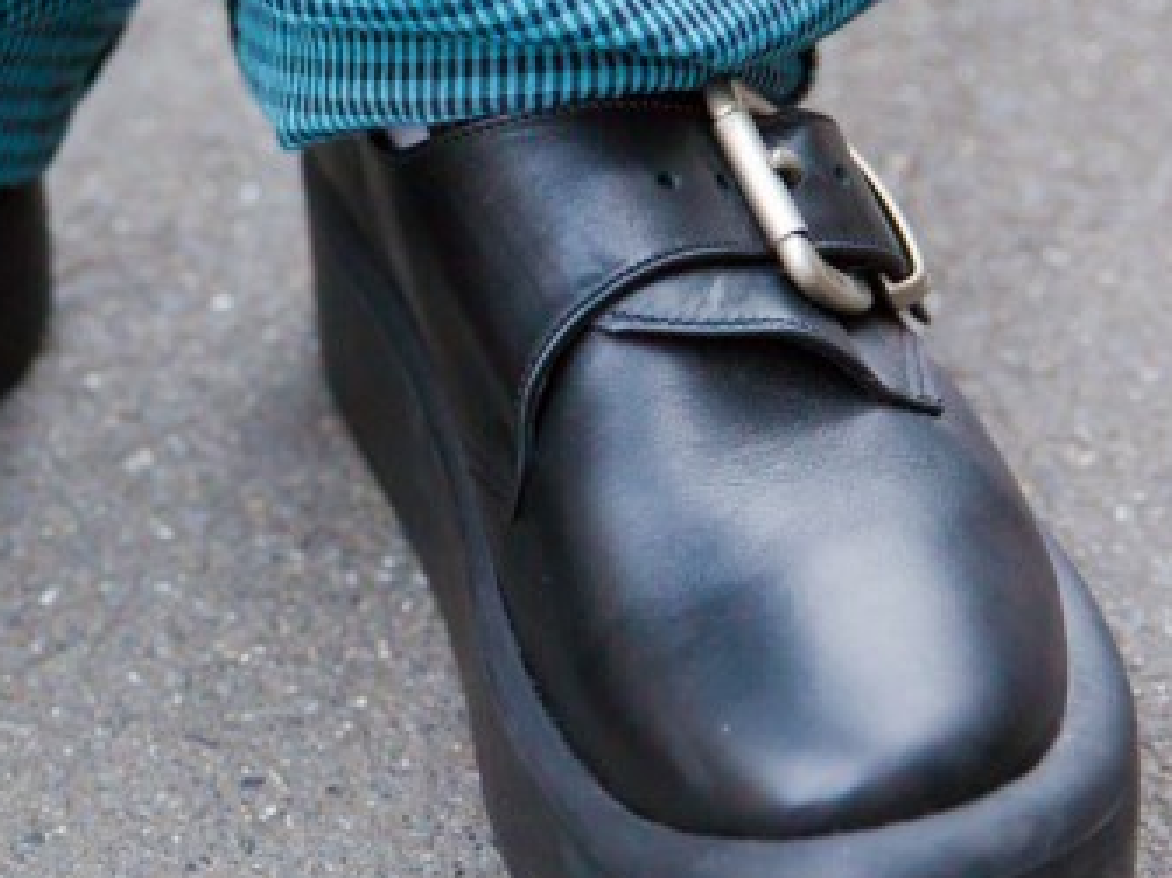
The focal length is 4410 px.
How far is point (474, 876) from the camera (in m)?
0.884
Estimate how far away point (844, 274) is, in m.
0.848
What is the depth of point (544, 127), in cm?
85.2
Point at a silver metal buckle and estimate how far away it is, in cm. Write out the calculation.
Position in the image: (788, 215)
Endpoints: (701, 96), (904, 313)
Size in the image = √((904 - 701)² + (313 - 96)²) = 297 px
Real size ≈ 5.7 cm
Depth = focal length · real size / size in the image = 4410 · 5.7 / 297 = 84.6 cm
